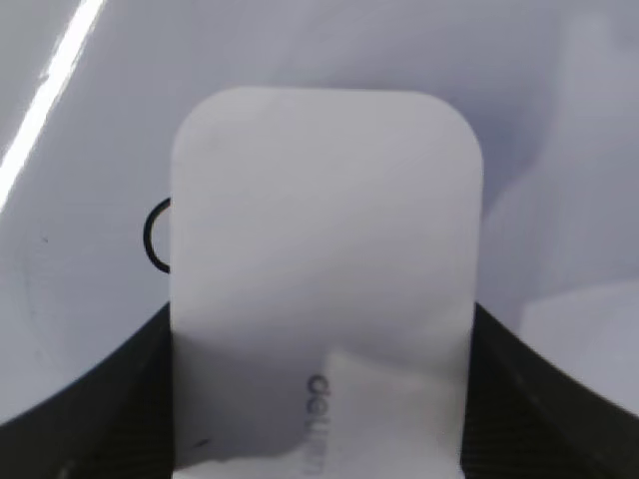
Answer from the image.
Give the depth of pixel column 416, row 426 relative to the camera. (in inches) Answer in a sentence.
The distance from the camera to pixel column 416, row 426 comes out to 3.9in.

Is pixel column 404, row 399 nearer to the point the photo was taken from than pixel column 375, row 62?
Yes.

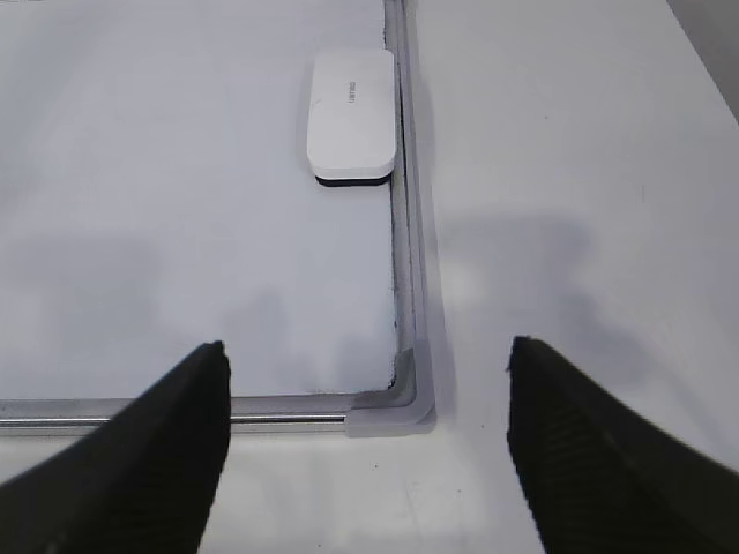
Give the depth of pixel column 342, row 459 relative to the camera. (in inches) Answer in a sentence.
The distance from the camera to pixel column 342, row 459 comes out to 11.5in.

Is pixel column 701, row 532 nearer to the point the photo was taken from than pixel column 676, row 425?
Yes.

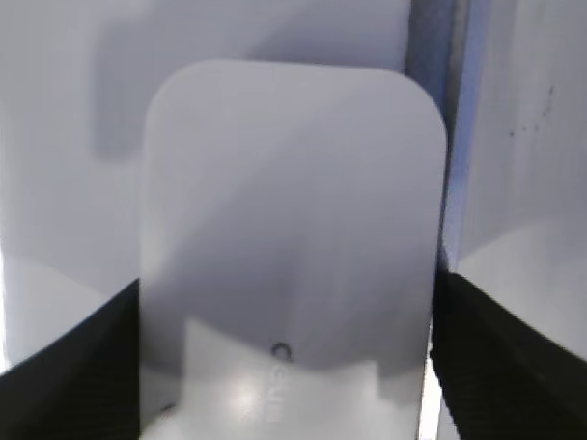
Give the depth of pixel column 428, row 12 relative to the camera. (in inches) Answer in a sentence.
The distance from the camera to pixel column 428, row 12 comes out to 4.6in.

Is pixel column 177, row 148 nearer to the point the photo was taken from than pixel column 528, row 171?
Yes.

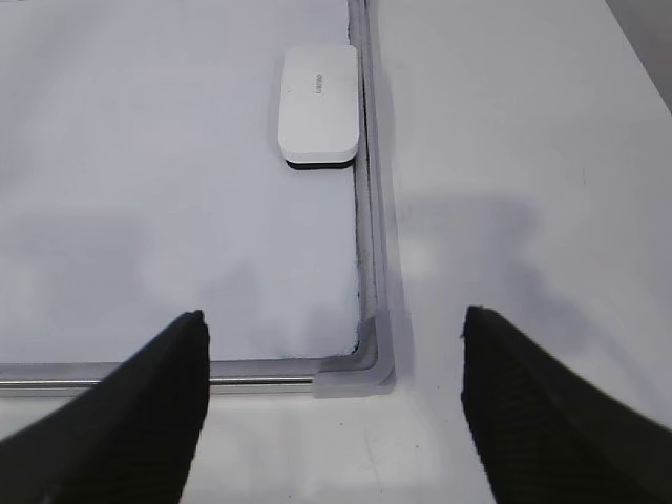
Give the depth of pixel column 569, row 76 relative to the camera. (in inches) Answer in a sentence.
The distance from the camera to pixel column 569, row 76 comes out to 18.0in.

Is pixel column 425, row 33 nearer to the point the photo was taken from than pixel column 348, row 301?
No.

